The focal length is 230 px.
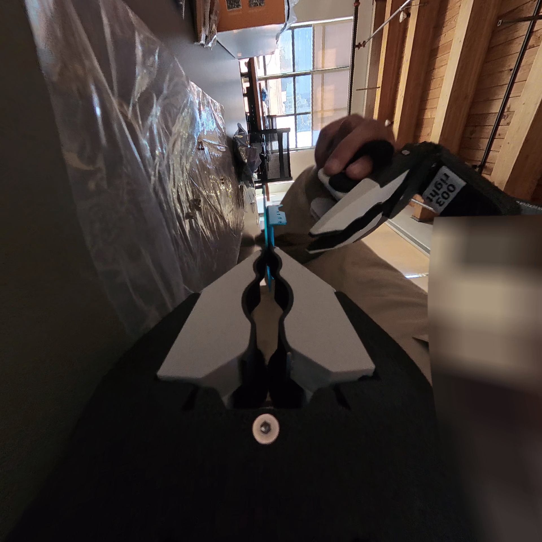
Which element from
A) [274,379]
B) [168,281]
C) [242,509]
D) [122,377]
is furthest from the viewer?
[274,379]

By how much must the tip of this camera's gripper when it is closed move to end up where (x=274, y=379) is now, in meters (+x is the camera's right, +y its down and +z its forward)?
(0.003, 0.129, 0.088)

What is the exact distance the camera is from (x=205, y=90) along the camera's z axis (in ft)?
0.735

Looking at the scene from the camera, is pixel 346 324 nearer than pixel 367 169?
Yes

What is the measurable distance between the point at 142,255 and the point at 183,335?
0.038 m

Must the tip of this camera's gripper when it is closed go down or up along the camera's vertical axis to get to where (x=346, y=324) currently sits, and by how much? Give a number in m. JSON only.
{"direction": "down", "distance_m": 0.033}

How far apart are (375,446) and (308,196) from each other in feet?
0.909

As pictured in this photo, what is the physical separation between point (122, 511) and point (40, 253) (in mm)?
58

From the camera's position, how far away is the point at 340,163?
0.650 ft

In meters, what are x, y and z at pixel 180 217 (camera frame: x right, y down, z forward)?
(-0.055, -0.033, 0.139)

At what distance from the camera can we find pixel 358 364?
68mm

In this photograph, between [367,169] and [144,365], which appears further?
[367,169]

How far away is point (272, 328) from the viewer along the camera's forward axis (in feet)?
1.275

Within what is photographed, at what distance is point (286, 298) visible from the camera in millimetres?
100

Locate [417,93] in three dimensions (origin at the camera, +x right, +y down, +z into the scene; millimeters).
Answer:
(2435, -2946, 3782)

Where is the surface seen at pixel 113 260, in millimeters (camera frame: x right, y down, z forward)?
(-55, -4, 79)

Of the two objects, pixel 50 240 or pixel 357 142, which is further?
pixel 357 142

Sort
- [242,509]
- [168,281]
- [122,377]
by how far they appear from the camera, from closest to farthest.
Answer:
[242,509], [122,377], [168,281]

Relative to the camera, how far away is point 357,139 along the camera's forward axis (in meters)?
0.198

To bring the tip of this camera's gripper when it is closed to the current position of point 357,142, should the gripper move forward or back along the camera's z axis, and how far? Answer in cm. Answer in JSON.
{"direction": "forward", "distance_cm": 4.5}

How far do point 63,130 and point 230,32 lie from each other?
0.324 m

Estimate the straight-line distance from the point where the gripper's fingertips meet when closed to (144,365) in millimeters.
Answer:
103

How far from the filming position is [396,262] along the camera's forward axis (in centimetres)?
287.8

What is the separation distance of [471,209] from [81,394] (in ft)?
0.963

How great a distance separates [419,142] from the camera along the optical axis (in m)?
3.997

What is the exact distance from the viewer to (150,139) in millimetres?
98

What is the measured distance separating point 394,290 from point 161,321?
0.358 m
